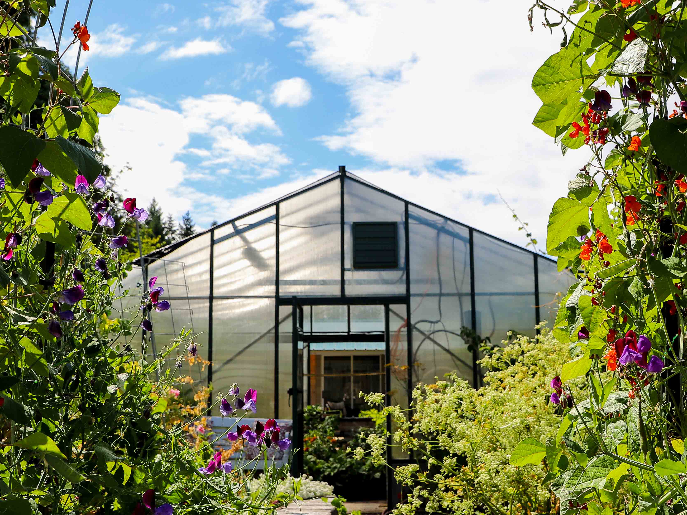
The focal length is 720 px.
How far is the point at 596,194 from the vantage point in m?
1.14

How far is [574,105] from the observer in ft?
3.76

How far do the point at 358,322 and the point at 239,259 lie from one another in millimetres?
1449

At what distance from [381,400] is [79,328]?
79.1 inches

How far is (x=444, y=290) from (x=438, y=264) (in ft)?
0.94

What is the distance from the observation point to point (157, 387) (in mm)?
2672

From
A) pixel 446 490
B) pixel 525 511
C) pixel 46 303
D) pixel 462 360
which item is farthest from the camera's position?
pixel 462 360

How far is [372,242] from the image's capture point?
7599mm

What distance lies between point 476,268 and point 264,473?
545cm

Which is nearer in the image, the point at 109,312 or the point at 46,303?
the point at 46,303

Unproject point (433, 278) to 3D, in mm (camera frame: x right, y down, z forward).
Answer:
(948, 227, 7461)

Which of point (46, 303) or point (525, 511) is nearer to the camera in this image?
point (46, 303)

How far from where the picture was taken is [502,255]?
748cm

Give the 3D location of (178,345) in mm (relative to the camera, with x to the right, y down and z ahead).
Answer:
(-642, 347, 2813)

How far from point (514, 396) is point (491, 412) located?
0.40 ft

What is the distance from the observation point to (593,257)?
3.80 feet

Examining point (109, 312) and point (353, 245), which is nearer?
point (109, 312)

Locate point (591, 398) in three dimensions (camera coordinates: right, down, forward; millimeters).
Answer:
(425, 242, 1204)

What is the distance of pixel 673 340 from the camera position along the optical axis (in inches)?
42.8

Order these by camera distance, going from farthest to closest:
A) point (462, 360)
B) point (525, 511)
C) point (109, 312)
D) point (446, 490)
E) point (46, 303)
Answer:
point (462, 360), point (446, 490), point (525, 511), point (109, 312), point (46, 303)

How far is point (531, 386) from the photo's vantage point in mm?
2942

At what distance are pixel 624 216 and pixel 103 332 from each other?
1.46 metres

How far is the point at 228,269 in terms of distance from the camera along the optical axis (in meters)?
7.59
